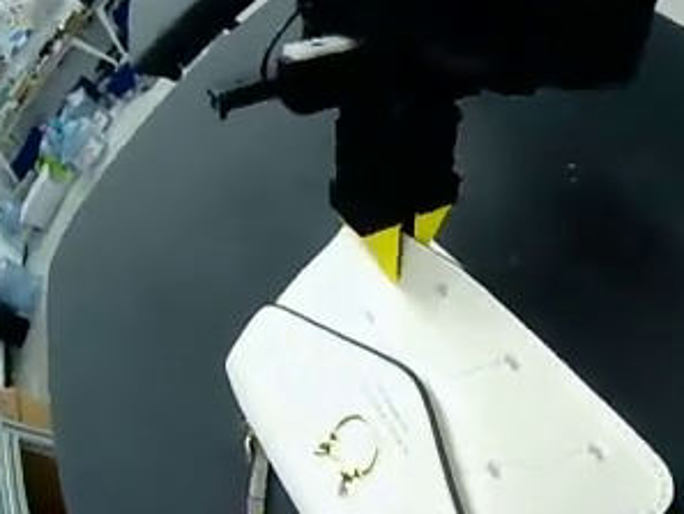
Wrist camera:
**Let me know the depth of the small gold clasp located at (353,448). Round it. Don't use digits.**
Nineteen centimetres

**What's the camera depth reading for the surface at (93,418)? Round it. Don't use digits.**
Forty-three centimetres

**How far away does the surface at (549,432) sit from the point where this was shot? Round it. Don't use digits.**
Fifteen centimetres

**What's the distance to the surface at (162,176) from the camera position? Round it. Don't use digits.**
Fifty-four centimetres

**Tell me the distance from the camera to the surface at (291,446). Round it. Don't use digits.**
Twenty-one centimetres

